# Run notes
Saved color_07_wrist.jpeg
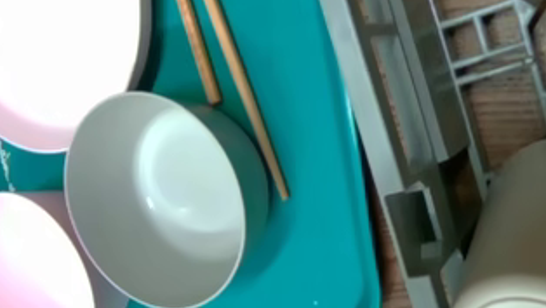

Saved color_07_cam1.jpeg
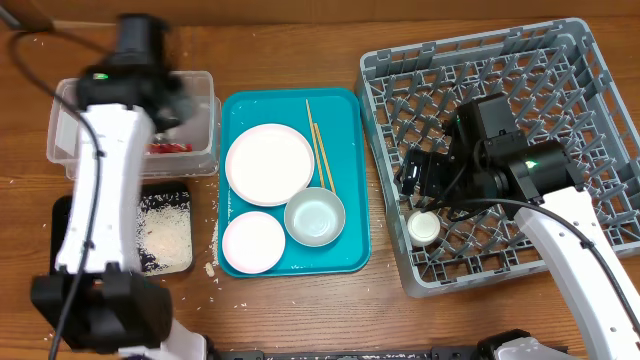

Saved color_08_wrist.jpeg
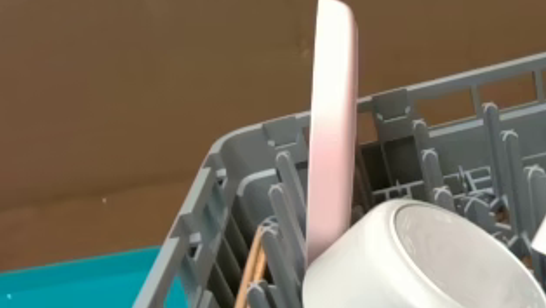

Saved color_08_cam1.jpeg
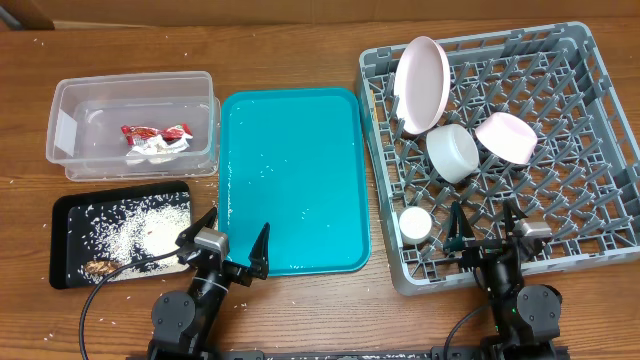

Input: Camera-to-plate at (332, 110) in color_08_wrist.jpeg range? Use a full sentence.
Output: The plate at (332, 110) in color_08_wrist.jpeg lies at roughly 27.8 centimetres from the camera.
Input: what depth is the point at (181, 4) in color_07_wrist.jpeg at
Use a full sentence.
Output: The camera depth at the point at (181, 4) in color_07_wrist.jpeg is 32.2 centimetres.
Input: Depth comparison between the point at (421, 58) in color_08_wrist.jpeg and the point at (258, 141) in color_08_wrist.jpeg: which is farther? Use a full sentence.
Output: Between the point at (258, 141) in color_08_wrist.jpeg and the point at (421, 58) in color_08_wrist.jpeg, the one that lies farther from the camera is the point at (421, 58) in color_08_wrist.jpeg.
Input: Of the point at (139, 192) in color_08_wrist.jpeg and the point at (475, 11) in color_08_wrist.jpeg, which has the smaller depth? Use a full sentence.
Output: Between the point at (139, 192) in color_08_wrist.jpeg and the point at (475, 11) in color_08_wrist.jpeg, the one more in the foreground is the point at (475, 11) in color_08_wrist.jpeg.
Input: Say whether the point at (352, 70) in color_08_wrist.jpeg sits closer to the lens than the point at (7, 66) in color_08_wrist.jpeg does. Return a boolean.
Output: True
